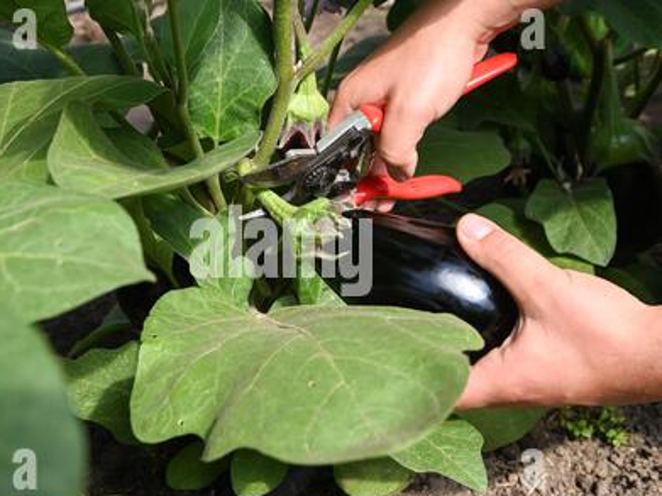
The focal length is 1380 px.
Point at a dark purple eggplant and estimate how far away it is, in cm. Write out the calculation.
Location: (432, 276)
Opposite edges: (347, 215), (513, 325)
Size in the image = sqrt((513 - 347)^2 + (325 - 215)^2) = 199 px
Real size: about 13.6 cm
Distance = focal length * real size / size in the image = 1380 * 13.6 / 199 = 94.3 cm
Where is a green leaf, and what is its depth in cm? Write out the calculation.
Location: (297, 376)
Opposite edges: (137, 376), (466, 376)
Size in the image = 466 - 137 = 329 px
Real size: about 18.1 cm
Distance = focal length * real size / size in the image = 1380 * 18.1 / 329 = 75.9 cm
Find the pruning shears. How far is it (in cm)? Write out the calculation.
Location: (354, 158)
Opposite edges: (249, 185), (517, 60)
Size in the image = sqrt((517 - 249)^2 + (185 - 60)^2) = 296 px
Real size: about 20.5 cm
Distance = focal length * real size / size in the image = 1380 * 20.5 / 296 = 95.6 cm
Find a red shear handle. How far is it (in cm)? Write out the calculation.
Location: (473, 85)
Opposite edges: (368, 119), (518, 60)
Size in the image = sqrt((518 - 368)^2 + (119 - 60)^2) = 161 px
Real size: about 11.7 cm
Distance = focal length * real size / size in the image = 1380 * 11.7 / 161 = 100.3 cm
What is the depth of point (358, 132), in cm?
94.6
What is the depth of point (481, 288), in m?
0.94
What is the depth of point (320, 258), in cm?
92.9
